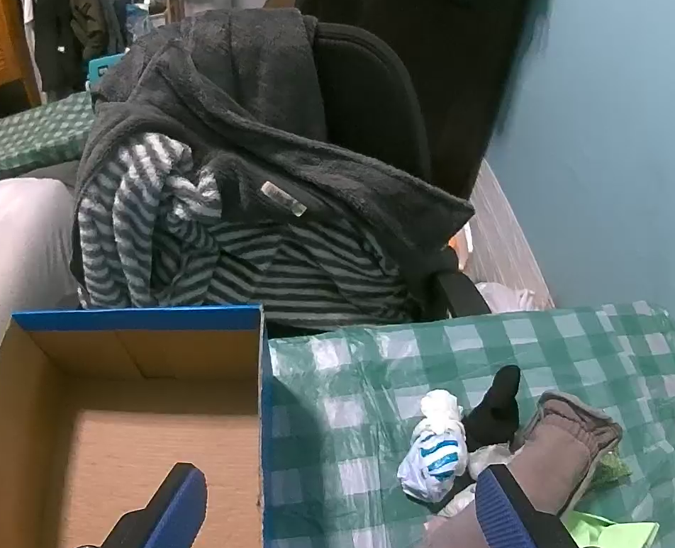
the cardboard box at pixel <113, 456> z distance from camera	0.325m
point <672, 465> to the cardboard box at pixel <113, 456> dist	0.573m
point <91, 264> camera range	0.469m
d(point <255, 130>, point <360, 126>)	0.135m
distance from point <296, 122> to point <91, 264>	0.302m
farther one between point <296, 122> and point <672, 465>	point <296, 122>
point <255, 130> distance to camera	0.481m
